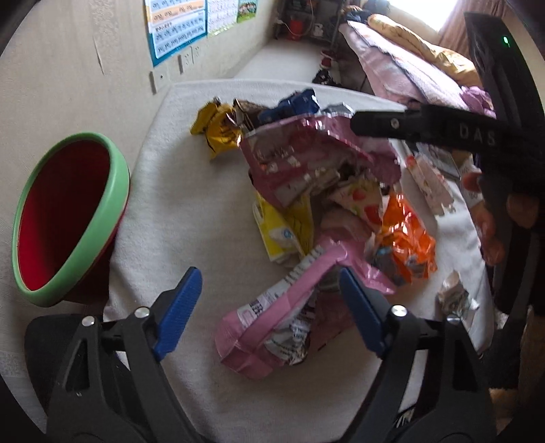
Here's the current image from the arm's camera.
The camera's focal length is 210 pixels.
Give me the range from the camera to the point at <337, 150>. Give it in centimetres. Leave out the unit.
14.5
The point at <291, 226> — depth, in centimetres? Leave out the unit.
17.6
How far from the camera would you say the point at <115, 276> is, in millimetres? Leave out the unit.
156
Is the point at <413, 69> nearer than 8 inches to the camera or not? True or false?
false
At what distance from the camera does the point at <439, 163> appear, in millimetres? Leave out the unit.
297
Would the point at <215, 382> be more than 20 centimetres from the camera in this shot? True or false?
false
